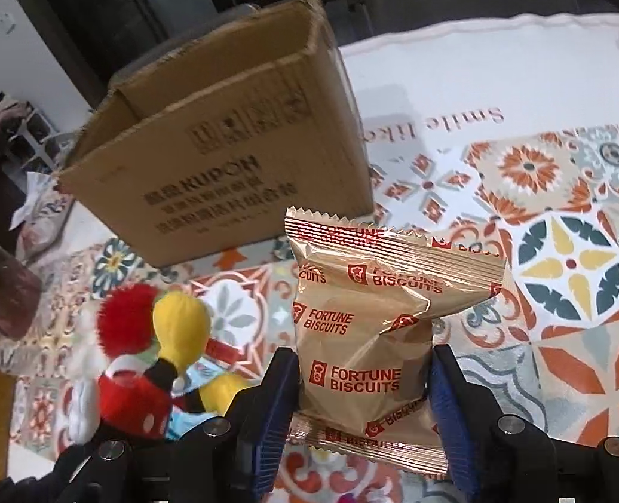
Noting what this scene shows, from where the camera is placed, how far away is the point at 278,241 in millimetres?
320

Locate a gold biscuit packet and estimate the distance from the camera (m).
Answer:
(368,327), 0.096 m

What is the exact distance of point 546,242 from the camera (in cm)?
22.3

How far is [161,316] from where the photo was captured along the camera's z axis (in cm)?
14.4

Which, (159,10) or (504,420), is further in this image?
(159,10)

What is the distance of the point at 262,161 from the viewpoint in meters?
0.246

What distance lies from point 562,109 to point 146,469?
0.412m

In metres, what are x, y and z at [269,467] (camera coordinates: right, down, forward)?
(-0.011, 0.050, 0.076)

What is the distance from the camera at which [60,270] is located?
0.469 m

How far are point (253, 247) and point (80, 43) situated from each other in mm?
1702

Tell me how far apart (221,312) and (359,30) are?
154.8cm

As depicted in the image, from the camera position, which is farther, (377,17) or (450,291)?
(377,17)

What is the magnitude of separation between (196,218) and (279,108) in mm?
127

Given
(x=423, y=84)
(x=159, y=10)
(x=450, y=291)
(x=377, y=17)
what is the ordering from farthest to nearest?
(x=159, y=10) → (x=377, y=17) → (x=423, y=84) → (x=450, y=291)

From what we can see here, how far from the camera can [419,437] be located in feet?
0.320

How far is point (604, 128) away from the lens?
0.832ft

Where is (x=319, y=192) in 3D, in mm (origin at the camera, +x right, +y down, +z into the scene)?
(7, -44, 272)

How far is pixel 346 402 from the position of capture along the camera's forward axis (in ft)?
0.317
